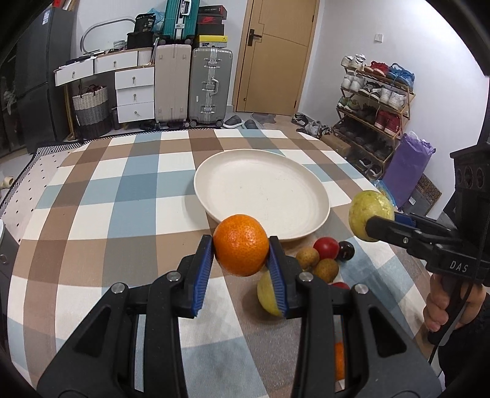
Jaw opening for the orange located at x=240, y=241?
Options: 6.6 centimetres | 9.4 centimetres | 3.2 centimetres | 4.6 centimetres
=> 3.2 centimetres
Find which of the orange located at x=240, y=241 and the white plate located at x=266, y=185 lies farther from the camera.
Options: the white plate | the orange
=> the white plate
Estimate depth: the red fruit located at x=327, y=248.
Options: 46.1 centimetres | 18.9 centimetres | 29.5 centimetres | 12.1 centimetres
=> 18.9 centimetres
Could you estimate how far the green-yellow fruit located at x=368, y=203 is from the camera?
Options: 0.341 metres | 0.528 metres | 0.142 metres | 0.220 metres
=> 0.142 metres
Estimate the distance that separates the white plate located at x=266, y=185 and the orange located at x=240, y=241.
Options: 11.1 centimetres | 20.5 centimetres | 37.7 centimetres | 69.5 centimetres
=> 20.5 centimetres
